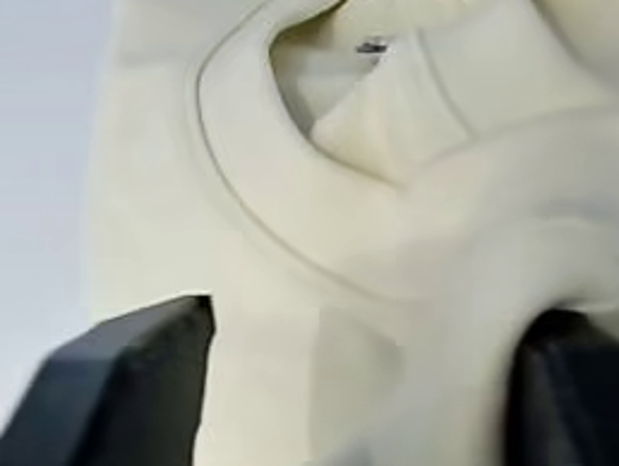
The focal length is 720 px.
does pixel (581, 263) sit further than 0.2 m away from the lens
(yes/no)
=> No.
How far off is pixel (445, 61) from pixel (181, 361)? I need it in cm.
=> Close to 8.1 cm.
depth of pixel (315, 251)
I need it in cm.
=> Close to 13.3 cm.
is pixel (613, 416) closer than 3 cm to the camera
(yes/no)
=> No.
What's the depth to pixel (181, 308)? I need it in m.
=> Depth: 0.084 m.
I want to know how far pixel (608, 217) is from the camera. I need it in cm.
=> It's roughly 9.3 cm from the lens.
